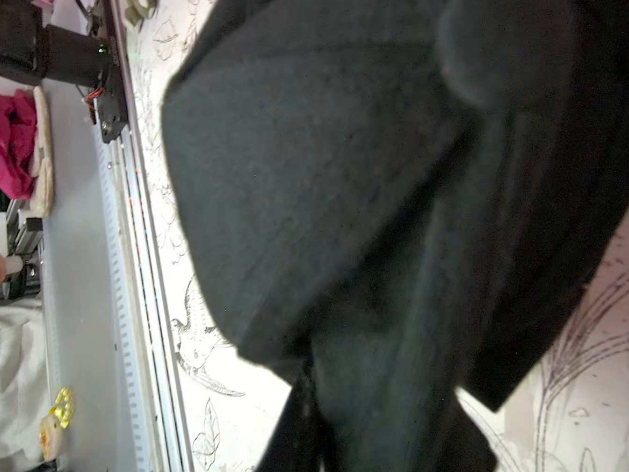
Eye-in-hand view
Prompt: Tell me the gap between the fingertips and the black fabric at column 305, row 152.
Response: Around 7.1 cm to the black fabric at column 305, row 152.

